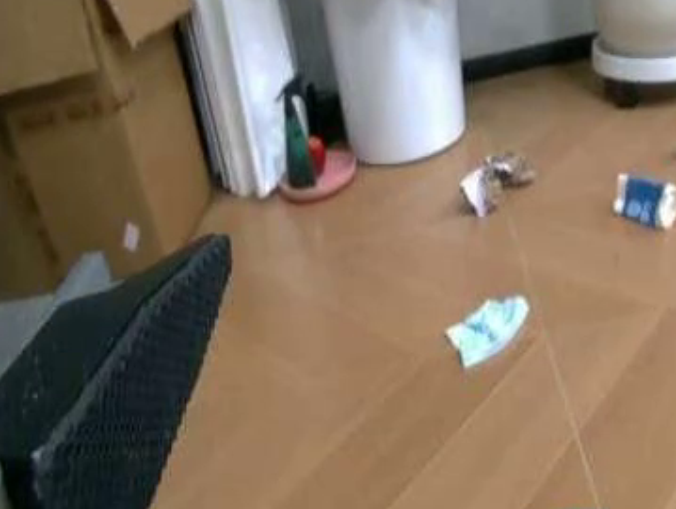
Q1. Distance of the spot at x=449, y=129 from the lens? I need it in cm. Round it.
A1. 164 centimeters

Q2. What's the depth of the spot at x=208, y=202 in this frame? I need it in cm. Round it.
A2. 173 centimeters

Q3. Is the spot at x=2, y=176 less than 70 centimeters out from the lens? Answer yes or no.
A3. no

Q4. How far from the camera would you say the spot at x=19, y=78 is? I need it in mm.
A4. 1333 millimeters

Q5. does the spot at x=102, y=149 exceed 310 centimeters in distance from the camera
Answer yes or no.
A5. no

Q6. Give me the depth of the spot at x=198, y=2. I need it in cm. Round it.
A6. 158 centimeters

